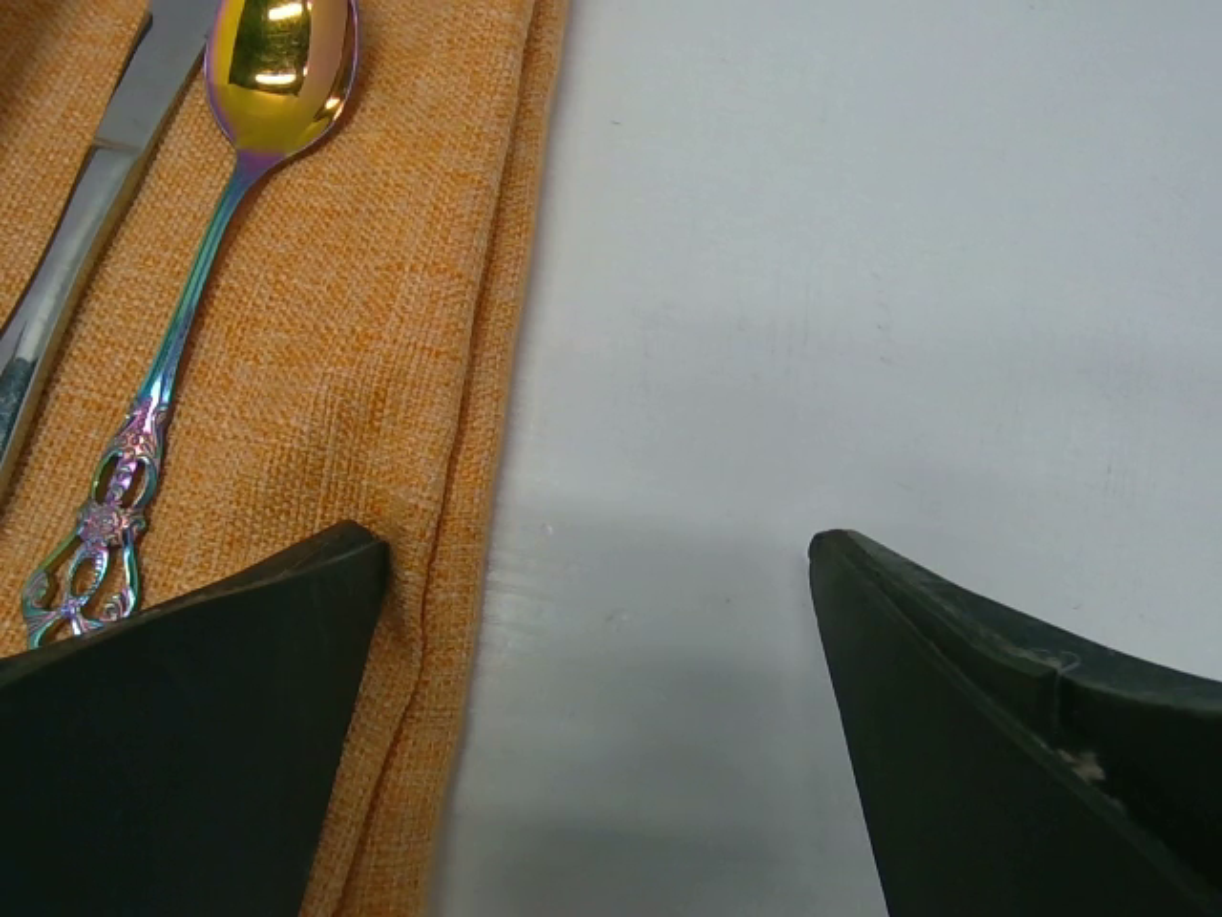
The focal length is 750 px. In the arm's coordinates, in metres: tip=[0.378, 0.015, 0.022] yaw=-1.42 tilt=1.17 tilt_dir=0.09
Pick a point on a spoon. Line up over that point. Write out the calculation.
Spoon: at (191, 289)
Where the gripper would land: (587, 556)
Offset right in the picture ≈ -0.084 m
Offset up in the picture ≈ 0.051 m
Picture right, in the arm's axes = (cos(yaw), sin(yaw)) = (cos(-1.42), sin(-1.42)) = (0.150, -0.989)
Picture up, in the arm's axes = (-sin(yaw), cos(yaw)) = (0.989, 0.150)
Move = offset right * picture right + offset up * picture up = -0.084 * (0.150, -0.989) + 0.051 * (0.989, 0.150) = (0.038, 0.091) m
Target = tip + move = (0.378, 0.015) + (0.038, 0.091) = (0.416, 0.106) m
Distance to move = sqrt(0.038^2 + 0.091^2) = 0.099 m
Lined up to begin with (within 0.02 m)? 0.099 >= 0.02, so no
